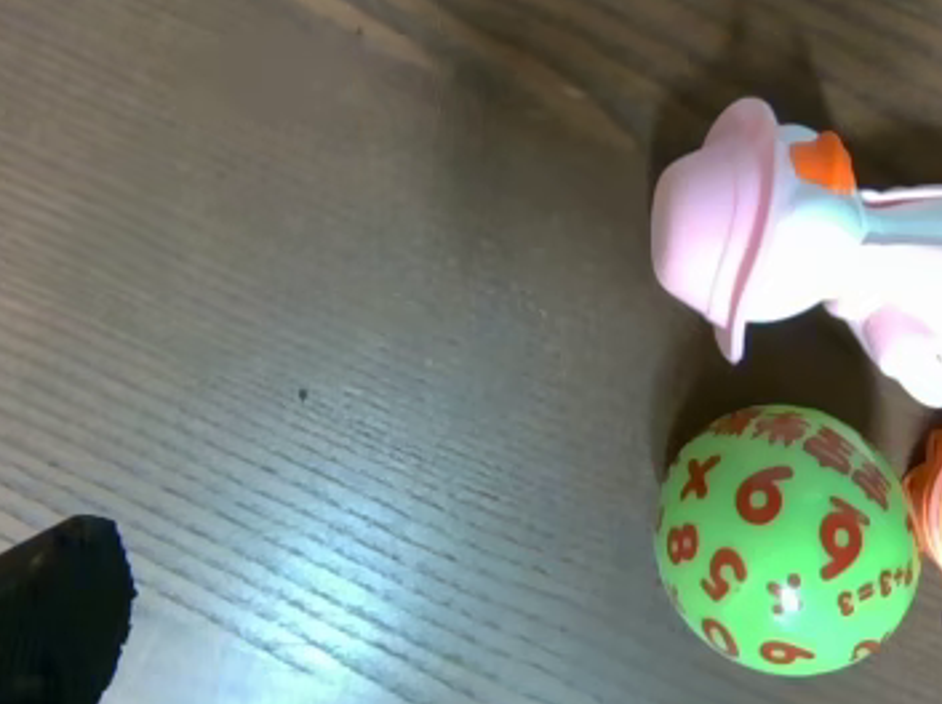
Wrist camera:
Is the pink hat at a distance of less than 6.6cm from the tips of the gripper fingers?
no
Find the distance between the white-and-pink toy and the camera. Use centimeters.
Its depth is about 21.6cm.
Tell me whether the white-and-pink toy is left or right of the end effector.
My answer: right.
